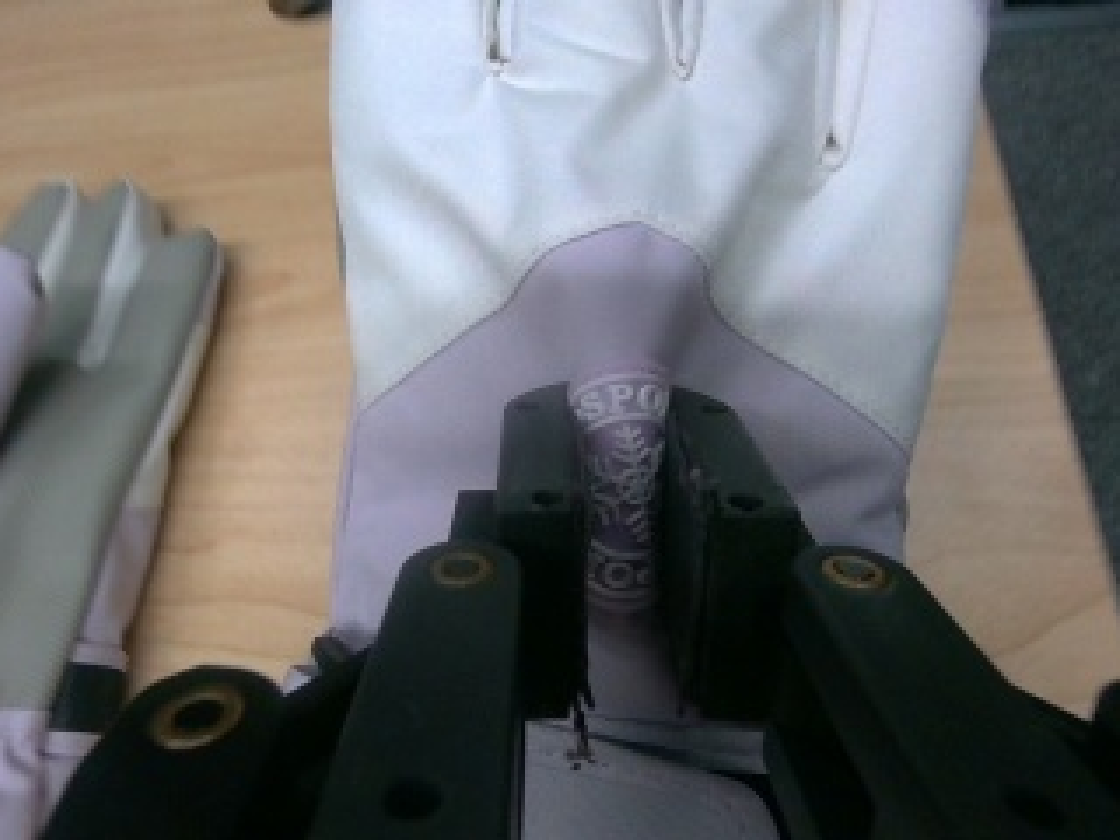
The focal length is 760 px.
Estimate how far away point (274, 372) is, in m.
0.24
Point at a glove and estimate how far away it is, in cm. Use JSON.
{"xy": [656, 180], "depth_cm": 11.2}
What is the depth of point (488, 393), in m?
0.11
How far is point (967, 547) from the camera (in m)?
0.18
